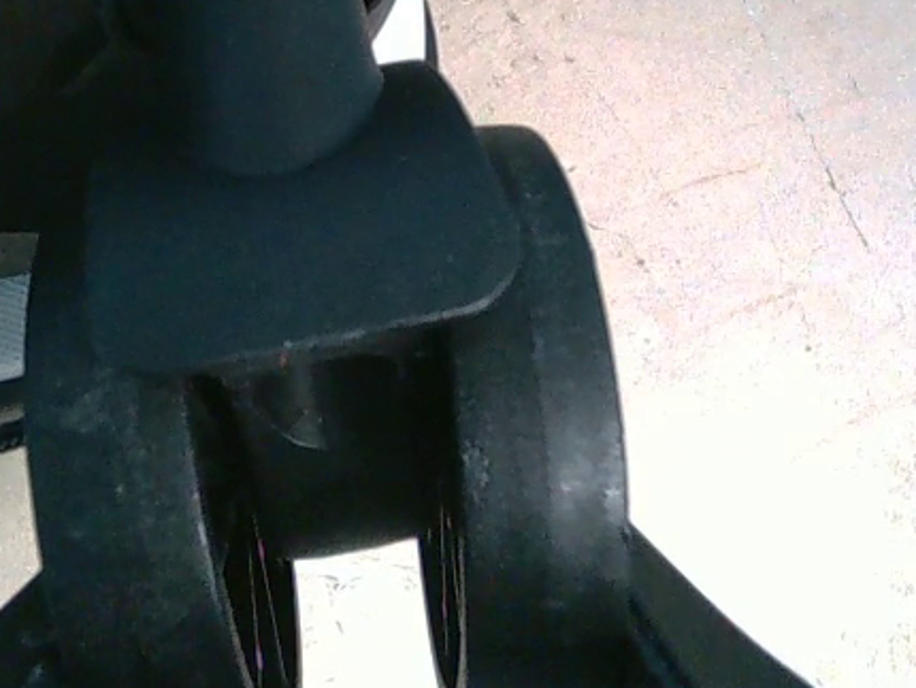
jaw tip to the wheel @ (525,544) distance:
4.1 centimetres.
